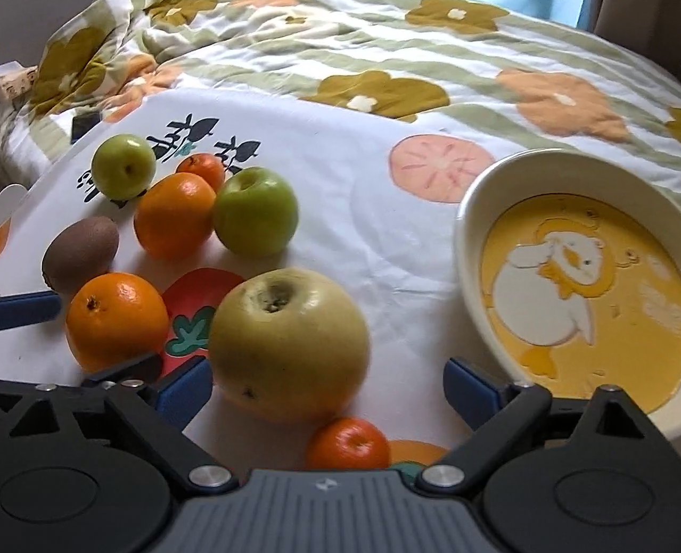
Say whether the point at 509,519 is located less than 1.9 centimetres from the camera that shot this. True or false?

false

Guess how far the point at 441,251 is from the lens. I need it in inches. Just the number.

9.4

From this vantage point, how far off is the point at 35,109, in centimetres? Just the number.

75.8

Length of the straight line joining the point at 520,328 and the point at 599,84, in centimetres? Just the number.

83.4

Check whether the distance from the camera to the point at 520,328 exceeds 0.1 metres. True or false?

true

